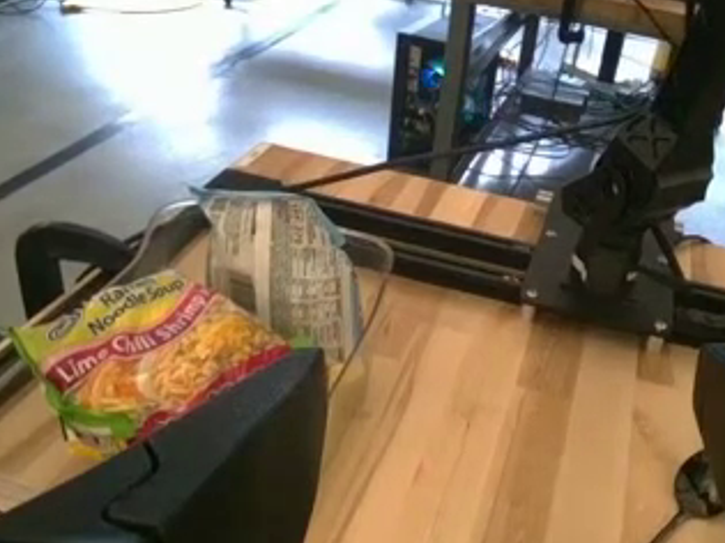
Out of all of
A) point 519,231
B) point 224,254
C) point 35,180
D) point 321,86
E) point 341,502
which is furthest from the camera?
point 321,86

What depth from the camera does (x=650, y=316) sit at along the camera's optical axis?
1.919 ft

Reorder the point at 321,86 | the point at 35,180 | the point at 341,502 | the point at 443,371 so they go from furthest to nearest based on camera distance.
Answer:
the point at 321,86 → the point at 35,180 → the point at 443,371 → the point at 341,502

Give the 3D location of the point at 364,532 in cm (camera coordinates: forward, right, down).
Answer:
(44.3, 0.3, 15.3)

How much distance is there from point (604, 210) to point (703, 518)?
0.237 m

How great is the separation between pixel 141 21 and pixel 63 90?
1.017 metres

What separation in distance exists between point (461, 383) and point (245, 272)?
0.585 feet

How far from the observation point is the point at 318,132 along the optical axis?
118.23 inches

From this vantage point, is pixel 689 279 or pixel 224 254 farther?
pixel 689 279

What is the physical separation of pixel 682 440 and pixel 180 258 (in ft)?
1.360

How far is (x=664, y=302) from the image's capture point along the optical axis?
1.948 ft

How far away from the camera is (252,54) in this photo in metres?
3.717

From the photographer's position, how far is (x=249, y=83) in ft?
11.131

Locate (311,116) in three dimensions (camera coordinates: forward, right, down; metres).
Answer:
(3.133, -0.201, -0.646)

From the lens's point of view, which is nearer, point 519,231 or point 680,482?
point 680,482

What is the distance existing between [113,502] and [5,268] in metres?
2.286

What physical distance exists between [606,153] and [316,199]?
0.302 meters

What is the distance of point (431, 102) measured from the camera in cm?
260.2

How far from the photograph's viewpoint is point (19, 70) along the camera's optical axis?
11.101 feet

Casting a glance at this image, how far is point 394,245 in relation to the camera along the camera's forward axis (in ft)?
2.262

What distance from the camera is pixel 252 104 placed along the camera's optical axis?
318.9 cm

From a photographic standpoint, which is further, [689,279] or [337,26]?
[337,26]

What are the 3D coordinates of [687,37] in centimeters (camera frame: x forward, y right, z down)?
(47.6, 21.9, -15.8)
